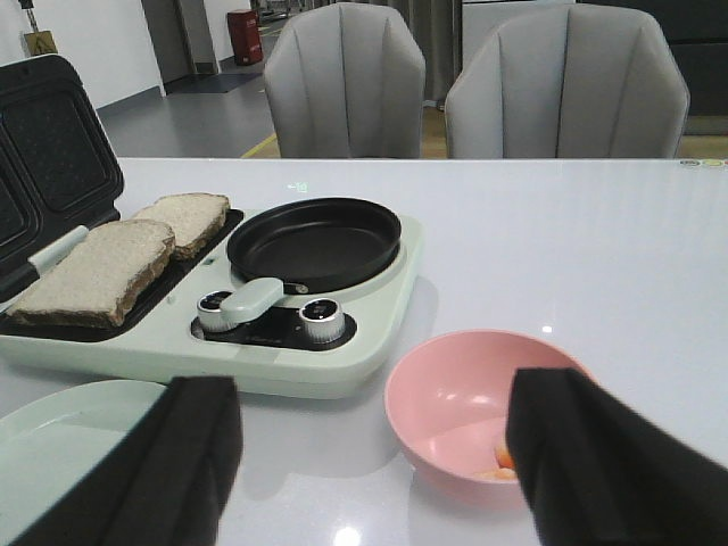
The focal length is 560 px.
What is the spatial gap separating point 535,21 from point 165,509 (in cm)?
133.6

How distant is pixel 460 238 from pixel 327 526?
1.276 feet

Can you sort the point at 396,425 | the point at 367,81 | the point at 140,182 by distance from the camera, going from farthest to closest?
the point at 367,81 > the point at 140,182 > the point at 396,425

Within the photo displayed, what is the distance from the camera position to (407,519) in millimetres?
342

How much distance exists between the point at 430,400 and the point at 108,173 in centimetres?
46.6

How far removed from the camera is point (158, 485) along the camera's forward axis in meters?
0.075

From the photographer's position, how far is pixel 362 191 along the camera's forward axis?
0.810m

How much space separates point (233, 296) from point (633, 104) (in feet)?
3.387

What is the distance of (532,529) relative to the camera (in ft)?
1.077

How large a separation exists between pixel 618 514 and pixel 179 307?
439mm

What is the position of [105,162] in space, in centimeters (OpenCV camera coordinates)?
(-29.1, -11.1, 64.2)

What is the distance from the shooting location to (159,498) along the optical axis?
0.072 metres

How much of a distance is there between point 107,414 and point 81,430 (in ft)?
0.067

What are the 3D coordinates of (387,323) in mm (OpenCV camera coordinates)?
(20, 48, 421)

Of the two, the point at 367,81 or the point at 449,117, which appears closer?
the point at 449,117

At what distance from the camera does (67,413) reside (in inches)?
17.33

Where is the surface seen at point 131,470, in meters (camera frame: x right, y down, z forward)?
(-0.031, 0.029, 0.077)

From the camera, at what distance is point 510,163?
0.856 meters

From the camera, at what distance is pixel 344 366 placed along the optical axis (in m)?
0.384

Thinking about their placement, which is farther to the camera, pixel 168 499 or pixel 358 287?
pixel 358 287

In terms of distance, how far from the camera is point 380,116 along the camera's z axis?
1758 millimetres

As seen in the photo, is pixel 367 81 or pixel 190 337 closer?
pixel 190 337

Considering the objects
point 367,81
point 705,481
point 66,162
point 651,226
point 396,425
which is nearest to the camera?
point 705,481
